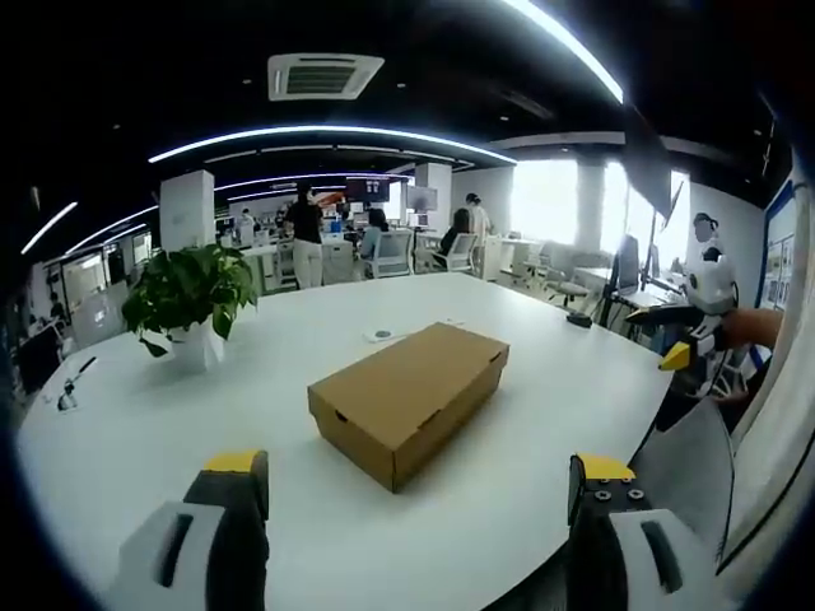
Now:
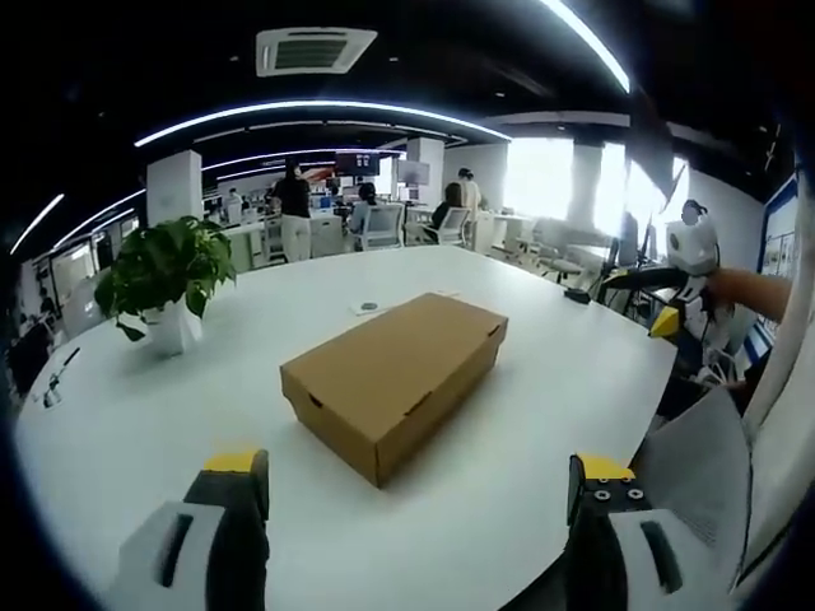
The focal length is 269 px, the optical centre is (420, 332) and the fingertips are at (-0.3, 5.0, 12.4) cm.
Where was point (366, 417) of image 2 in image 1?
[385, 429]
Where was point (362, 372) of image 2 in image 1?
[381, 393]
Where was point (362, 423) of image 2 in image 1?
[381, 434]
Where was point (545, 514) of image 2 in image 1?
[545, 521]
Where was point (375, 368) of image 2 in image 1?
[391, 390]
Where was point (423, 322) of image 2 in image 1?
[432, 350]
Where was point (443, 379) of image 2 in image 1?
[451, 400]
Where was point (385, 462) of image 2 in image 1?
[401, 470]
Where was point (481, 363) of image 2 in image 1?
[485, 386]
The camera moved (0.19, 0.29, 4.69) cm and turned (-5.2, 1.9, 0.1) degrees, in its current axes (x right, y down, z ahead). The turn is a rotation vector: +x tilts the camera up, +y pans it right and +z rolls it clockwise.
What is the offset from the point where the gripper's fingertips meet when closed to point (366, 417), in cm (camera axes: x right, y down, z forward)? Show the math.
Match in image 1: (385, 429)
Lens distortion: too large to triangulate
Depth ≈ 22.4 cm
Right of the camera ≈ -4.7 cm
Down from the camera ≈ 7.5 cm
From the fingertips = (right, down, depth) - fingertips = (-4.7, 7.5, 22.4) - (-0.3, 5.0, 12.4) = (-4.4, 2.5, 10.0) cm
Would the fingertips close on that exact spot? no
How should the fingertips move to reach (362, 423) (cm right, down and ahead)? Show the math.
Match in image 1: (381, 434)
Lens distortion: too large to triangulate
Depth ≈ 21.7 cm
Right of the camera ≈ -5.0 cm
Down from the camera ≈ 7.8 cm
From the fingertips = (right, down, depth) - fingertips = (-5.0, 7.8, 21.7) - (-0.3, 5.0, 12.4) = (-4.7, 2.8, 9.3) cm
Would the fingertips close on that exact spot? no
